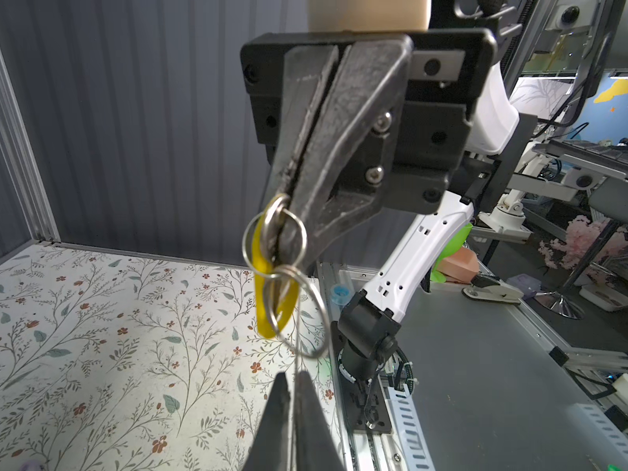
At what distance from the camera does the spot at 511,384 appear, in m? around 0.545 meters
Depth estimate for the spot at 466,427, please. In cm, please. around 45.1 centimeters
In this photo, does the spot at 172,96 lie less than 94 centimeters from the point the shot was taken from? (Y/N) Y
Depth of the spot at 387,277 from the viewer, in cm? around 41.6 centimeters
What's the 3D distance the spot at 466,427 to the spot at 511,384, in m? around 0.164 meters
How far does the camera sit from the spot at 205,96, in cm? around 53.8 centimeters
